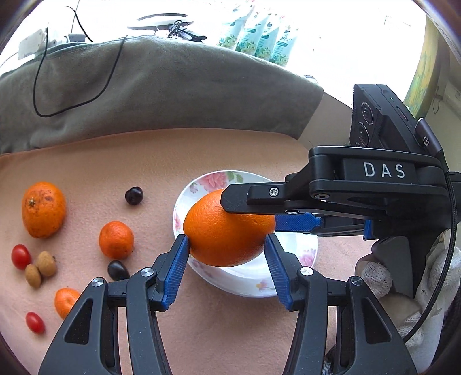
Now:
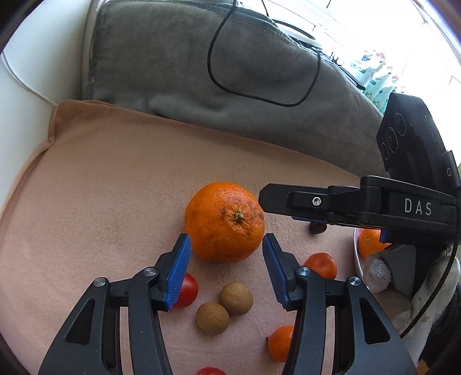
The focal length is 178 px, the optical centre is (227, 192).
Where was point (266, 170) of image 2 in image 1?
[100, 159]
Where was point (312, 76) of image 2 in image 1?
[114, 61]
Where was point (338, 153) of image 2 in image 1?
[193, 113]
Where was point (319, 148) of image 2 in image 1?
[161, 118]
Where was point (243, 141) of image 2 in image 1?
[87, 142]
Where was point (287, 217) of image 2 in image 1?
[103, 195]
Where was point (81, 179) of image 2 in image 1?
out of view
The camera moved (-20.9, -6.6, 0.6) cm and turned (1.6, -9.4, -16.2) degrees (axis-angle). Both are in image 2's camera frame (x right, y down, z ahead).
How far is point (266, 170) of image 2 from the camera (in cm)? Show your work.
In image 1: (100, 159)
Lens distortion: too large to triangulate
Depth ≈ 26.7 cm
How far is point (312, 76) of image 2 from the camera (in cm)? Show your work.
In image 1: (114, 61)
Lens distortion: too large to triangulate
Depth ≈ 20.3 cm
